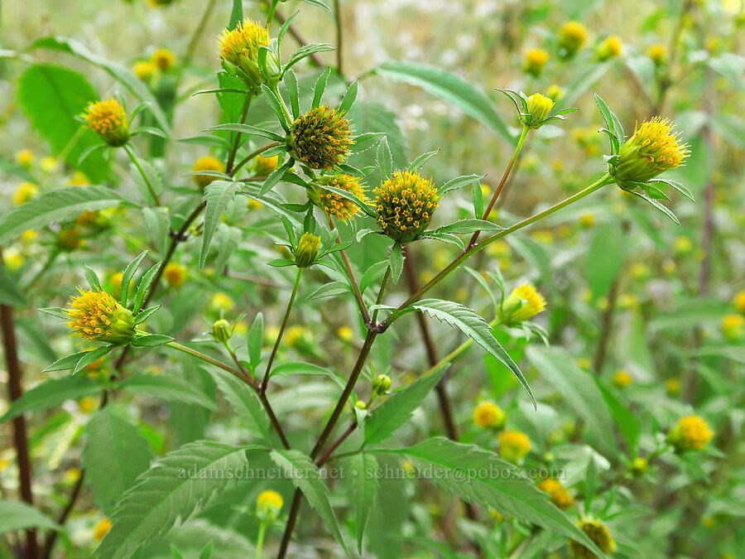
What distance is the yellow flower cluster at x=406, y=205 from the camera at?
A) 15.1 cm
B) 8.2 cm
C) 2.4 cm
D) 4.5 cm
A
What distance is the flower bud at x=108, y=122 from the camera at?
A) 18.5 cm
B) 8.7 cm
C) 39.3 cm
A
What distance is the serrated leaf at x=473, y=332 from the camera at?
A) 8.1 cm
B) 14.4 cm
B
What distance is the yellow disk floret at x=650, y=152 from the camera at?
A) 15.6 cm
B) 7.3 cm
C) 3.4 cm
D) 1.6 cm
A
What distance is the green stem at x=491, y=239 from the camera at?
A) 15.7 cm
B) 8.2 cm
A
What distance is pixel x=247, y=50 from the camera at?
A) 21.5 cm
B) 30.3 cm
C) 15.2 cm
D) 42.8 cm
C
